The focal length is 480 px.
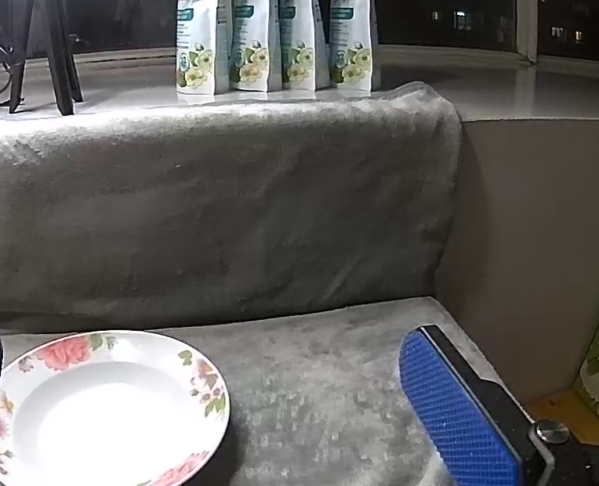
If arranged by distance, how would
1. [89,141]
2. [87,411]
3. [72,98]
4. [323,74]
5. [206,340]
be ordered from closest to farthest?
[87,411] < [89,141] < [206,340] < [72,98] < [323,74]

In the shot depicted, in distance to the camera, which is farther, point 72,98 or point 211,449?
point 72,98

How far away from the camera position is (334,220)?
441mm

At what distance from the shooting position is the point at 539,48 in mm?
1266

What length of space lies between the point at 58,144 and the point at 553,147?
50.5 cm

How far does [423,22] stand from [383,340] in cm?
104.1

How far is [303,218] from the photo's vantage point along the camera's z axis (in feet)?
1.42

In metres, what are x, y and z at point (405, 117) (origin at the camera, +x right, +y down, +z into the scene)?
(0.099, -0.110, 0.422)

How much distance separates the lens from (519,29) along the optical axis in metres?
1.23

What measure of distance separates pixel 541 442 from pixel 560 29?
1585mm

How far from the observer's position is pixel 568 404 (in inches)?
26.75

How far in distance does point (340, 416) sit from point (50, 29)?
1.470 feet

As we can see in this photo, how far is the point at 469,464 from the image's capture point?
0.09m

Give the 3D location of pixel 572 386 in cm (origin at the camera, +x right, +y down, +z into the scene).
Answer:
(47.1, 24.7, 69.9)

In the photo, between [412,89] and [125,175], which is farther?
[412,89]

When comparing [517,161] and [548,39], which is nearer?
[517,161]

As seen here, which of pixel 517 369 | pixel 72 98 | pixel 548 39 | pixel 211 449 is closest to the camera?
pixel 211 449

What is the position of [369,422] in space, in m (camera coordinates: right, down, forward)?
(0.056, 0.132, 0.340)

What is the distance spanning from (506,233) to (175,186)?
366 mm

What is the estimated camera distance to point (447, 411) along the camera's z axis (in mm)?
97

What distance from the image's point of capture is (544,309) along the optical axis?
59.2 cm

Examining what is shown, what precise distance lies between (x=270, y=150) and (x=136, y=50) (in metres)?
0.84

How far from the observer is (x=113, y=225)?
1.272ft
